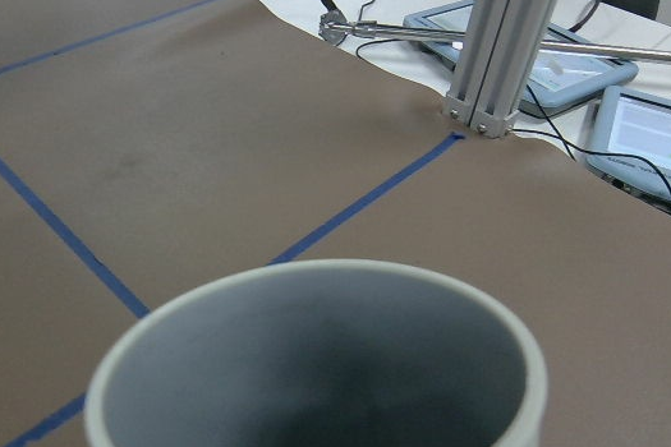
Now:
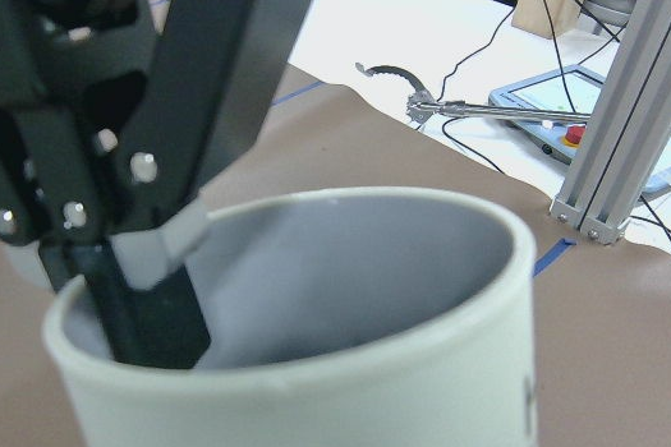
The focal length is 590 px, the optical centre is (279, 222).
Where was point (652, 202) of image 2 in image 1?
[554, 119]
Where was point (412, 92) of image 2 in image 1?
[324, 12]
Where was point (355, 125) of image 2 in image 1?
[258, 33]
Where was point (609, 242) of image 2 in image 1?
[497, 135]
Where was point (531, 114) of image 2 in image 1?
[441, 35]
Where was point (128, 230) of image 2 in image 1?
out of view
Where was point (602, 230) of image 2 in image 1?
[490, 122]
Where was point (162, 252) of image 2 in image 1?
out of view
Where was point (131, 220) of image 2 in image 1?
out of view
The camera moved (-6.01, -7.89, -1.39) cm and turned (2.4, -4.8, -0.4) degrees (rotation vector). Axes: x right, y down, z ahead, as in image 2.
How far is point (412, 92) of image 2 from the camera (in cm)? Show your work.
Same point in image 1: (324, 12)
Lens distortion: small
Without the rotation = (324, 12) rotated by (-2.4, 4.8, 0.4) degrees = (375, 38)
Shift in y = 38 - 92 = -54 px
Pixels from centre = 38 - 222 = -184 px
Depth = (focal length × move down - pixels from centre × move ahead) / shift = (590 × (-7.89) - (-184) × (-1.39)) / (-54) = (-4655.1 - 255.76) / (-54) = -4910.86 / (-54) = 90.9 cm
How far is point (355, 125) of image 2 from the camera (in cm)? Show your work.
Same point in image 1: (258, 33)
Lens distortion: small
Without the rotation = (258, 33) rotated by (-2.4, 4.8, 0.4) degrees = (309, 60)
Shift in y = 60 - 125 = -65 px
Pixels from centre = 60 - 222 = -162 px
Depth = (focal length × move down - pixels from centre × move ahead) / shift = (590 × (-7.89) - (-162) × (-1.39)) / (-65) = (-4655.1 - 225.18) / (-65) = -4880.28 / (-65) = 75.1 cm
